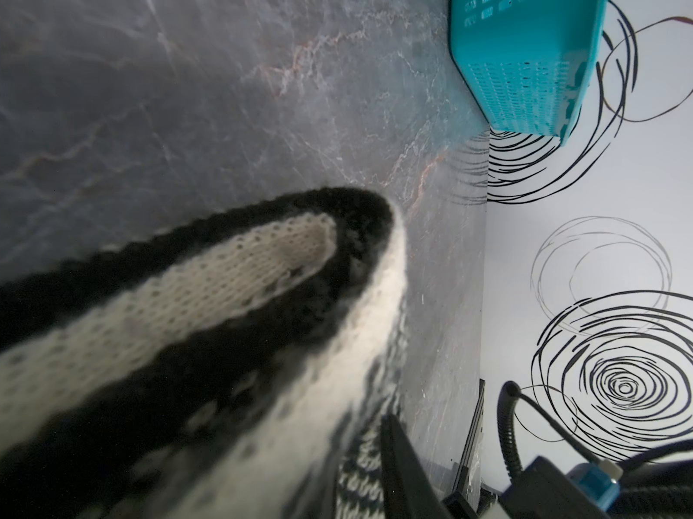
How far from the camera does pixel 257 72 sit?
0.299 feet

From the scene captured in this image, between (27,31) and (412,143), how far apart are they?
0.182 meters

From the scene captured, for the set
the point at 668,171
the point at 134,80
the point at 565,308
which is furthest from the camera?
the point at 565,308

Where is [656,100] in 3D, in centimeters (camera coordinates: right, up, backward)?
(44.8, 21.5, -40.0)

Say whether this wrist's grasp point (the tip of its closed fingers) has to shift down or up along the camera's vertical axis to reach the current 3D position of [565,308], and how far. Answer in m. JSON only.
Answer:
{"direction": "down", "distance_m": 0.032}

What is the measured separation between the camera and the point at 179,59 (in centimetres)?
7.3

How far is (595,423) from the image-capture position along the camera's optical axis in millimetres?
524

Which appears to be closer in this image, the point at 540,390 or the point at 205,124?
the point at 205,124

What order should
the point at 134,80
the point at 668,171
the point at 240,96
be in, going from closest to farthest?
the point at 134,80 < the point at 240,96 < the point at 668,171

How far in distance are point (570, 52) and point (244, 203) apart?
245 mm

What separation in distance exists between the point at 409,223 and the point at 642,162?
0.471m

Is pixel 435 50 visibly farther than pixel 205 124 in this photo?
Yes

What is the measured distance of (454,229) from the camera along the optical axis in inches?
12.58

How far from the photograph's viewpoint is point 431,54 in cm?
21.6

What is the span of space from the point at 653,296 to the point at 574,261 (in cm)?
11.7

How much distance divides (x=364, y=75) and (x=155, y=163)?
10.9 centimetres

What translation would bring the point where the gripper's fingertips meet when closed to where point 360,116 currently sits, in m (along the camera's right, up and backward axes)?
(0.003, 0.116, -0.047)

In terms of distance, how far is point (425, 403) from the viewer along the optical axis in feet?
0.890

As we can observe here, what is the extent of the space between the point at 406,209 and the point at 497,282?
0.455m

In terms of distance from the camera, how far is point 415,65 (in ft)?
0.631

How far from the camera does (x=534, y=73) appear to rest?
0.237 metres

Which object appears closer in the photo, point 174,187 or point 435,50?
point 174,187

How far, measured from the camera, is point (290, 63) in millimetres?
102

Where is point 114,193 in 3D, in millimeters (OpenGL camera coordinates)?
(-49, 13, -64)

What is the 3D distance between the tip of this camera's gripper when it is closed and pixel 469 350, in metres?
0.424

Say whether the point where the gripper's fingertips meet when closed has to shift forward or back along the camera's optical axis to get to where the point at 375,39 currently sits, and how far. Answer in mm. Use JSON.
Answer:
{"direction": "forward", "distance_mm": 53}

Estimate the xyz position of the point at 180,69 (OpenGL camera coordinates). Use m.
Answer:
(-0.040, 0.043, -0.073)
